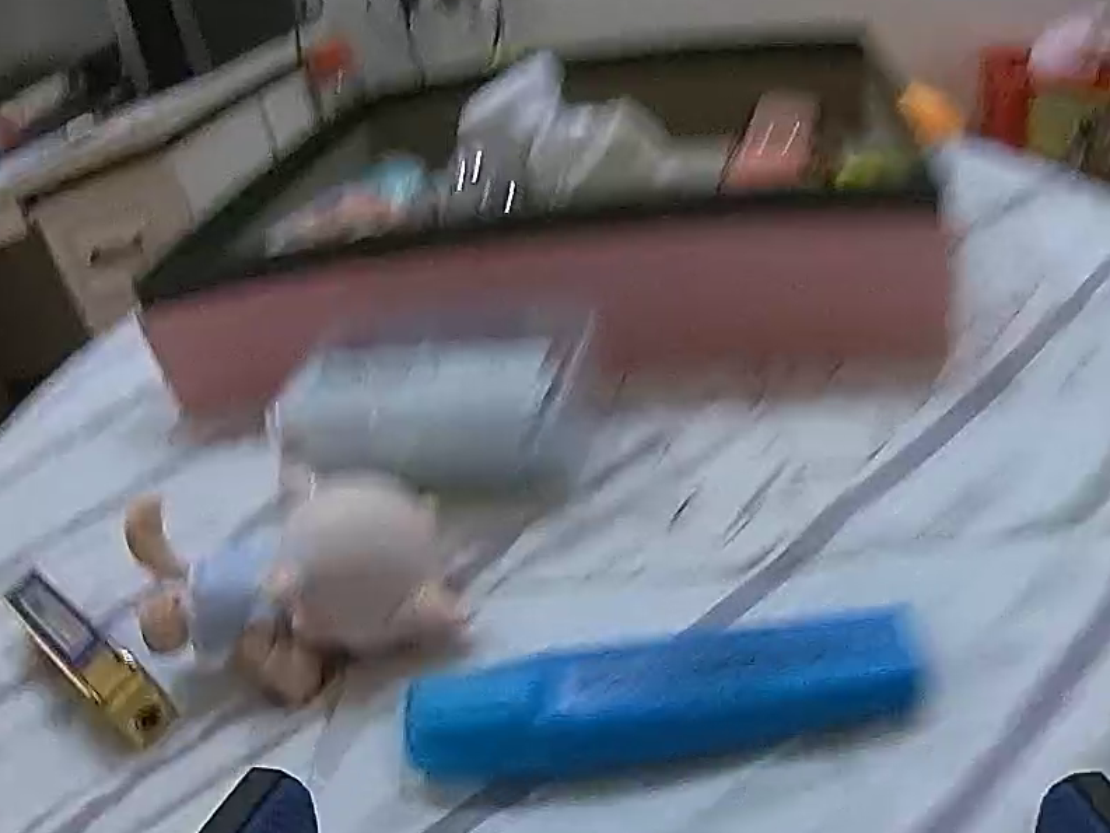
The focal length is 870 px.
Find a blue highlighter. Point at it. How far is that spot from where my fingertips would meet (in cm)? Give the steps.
Where the fingertips would meet: at (676, 773), depth: about 12.9 cm
Blue highlighter: at (543, 716), depth: about 15.5 cm
Forward = object depth - fingertip depth = 15.5 - 12.9 = 2.6 cm
Right of the fingertips: about -2.4 cm
Down from the fingertips: about -0.3 cm
Total distance = sqrt(forward^2 + right^2 + down^2) = sqrt(2.6^2 + (-2.4)^2 + (-0.3)^2) = 3.6 cm
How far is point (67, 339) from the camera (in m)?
1.862
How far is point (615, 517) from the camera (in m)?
0.215
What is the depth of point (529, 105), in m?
0.372
